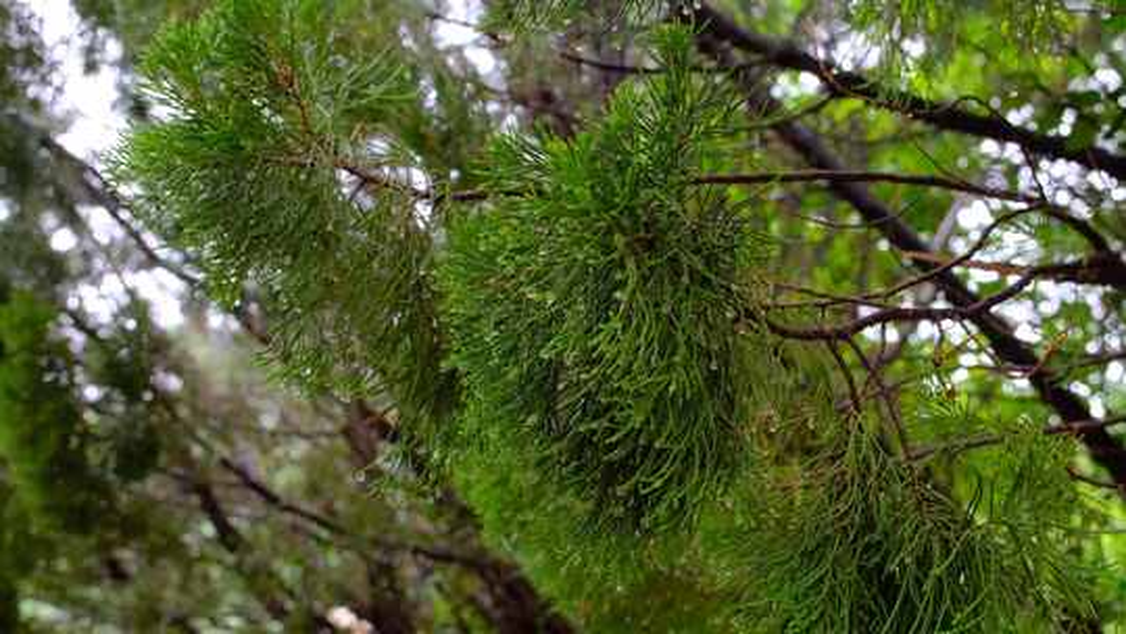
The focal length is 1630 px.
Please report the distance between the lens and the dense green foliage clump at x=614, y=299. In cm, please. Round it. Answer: 117 centimeters
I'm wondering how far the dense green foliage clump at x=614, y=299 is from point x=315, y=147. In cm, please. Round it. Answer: 33 centimeters
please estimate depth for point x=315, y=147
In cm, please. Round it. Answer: 135 centimeters
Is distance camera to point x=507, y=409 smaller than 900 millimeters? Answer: No
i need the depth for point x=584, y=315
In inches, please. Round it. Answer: 46 inches
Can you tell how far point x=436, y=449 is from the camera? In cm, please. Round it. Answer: 143 centimeters
